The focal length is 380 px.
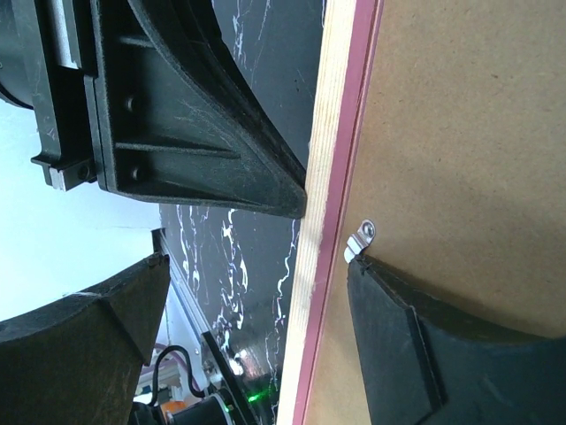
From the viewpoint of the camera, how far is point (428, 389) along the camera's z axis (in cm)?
7.3

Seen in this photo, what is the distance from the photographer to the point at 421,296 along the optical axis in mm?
99

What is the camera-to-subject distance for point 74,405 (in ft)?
0.25

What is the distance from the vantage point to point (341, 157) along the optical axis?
0.463 feet

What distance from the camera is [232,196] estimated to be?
16.3 centimetres

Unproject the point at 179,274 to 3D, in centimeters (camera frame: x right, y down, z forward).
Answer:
(-14.3, 8.5, 52.4)

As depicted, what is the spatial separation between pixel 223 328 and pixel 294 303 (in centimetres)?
21.3

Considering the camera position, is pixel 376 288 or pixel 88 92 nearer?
pixel 376 288

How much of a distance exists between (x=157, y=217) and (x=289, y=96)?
428 mm

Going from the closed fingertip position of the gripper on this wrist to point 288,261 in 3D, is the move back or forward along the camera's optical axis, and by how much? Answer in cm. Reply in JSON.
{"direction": "forward", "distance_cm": 7.9}

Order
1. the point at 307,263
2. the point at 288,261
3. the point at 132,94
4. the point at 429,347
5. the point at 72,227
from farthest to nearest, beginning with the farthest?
1. the point at 72,227
2. the point at 288,261
3. the point at 307,263
4. the point at 132,94
5. the point at 429,347

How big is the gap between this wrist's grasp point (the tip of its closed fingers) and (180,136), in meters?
0.06

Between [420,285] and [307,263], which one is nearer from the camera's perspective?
[420,285]

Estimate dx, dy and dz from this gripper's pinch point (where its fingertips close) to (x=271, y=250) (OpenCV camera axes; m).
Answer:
(0.003, 0.005, 0.097)

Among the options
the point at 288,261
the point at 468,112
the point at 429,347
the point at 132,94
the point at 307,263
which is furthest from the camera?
the point at 288,261

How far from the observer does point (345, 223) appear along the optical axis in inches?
5.94

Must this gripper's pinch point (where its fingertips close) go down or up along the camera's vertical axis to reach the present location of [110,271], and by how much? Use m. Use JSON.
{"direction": "down", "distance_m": 0.070}

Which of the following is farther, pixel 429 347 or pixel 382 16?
pixel 382 16

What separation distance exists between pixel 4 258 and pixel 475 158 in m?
0.56

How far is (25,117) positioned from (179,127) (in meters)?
0.37

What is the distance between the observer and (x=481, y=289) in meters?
0.11

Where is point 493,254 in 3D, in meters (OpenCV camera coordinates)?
(0.056, 0.011, 0.102)

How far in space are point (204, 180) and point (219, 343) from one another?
28.5cm

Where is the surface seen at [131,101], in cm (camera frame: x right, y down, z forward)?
(-5.9, -4.3, 14.7)

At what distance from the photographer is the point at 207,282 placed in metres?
0.40

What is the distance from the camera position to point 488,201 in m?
0.10
